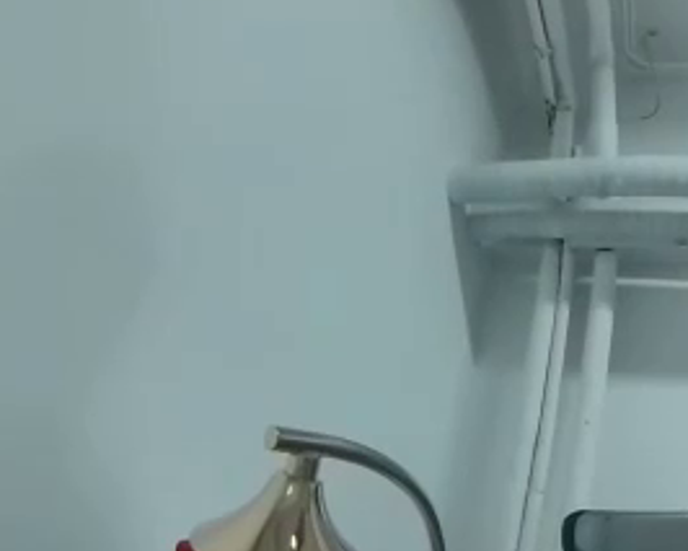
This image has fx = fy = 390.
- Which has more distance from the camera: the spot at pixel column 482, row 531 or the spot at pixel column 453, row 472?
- the spot at pixel column 453, row 472
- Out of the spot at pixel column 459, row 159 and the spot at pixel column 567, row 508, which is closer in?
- the spot at pixel column 567, row 508
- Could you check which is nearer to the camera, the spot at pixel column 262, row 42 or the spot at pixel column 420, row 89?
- the spot at pixel column 262, row 42
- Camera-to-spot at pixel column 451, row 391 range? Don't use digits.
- one hundred twenty-eight centimetres
